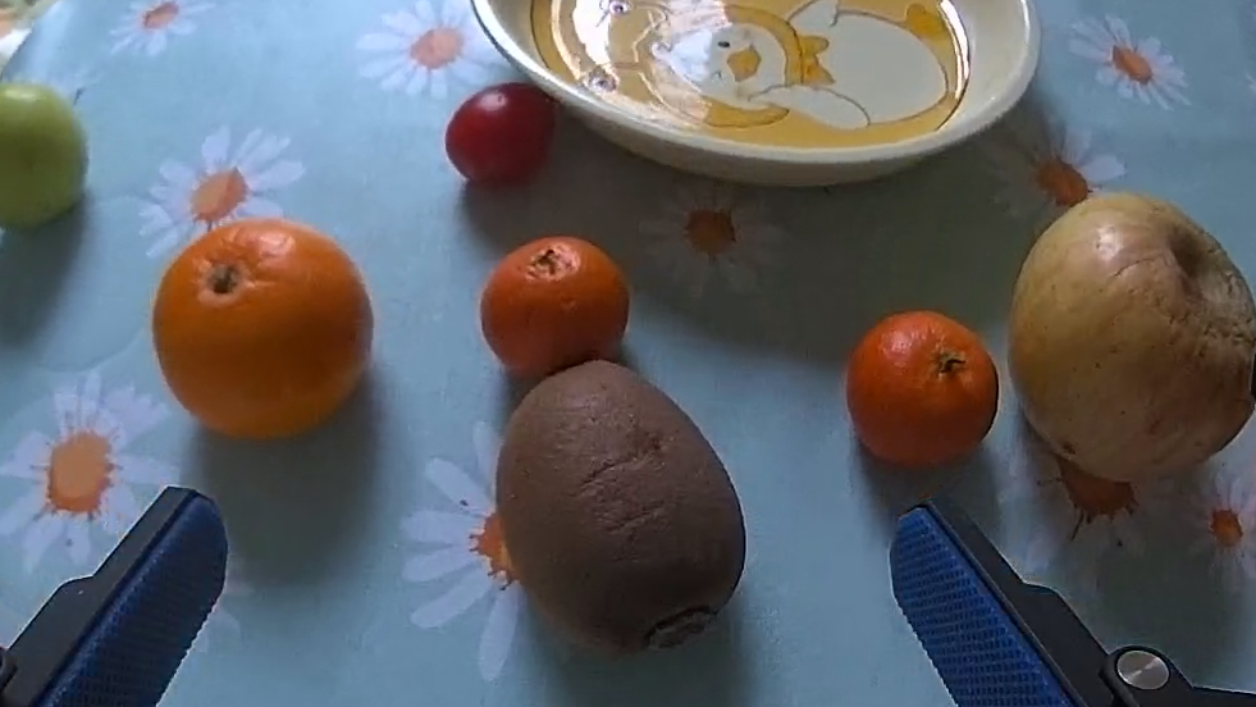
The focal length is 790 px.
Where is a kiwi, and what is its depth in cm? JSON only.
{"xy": [617, 507], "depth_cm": 14.8}
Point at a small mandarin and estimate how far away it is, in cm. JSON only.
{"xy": [553, 305], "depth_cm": 18.3}
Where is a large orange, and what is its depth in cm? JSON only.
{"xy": [263, 328], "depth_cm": 17.1}
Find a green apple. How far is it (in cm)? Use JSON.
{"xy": [22, 155], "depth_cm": 22.1}
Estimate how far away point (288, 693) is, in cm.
16.0
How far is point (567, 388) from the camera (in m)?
0.169
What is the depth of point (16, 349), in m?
0.219
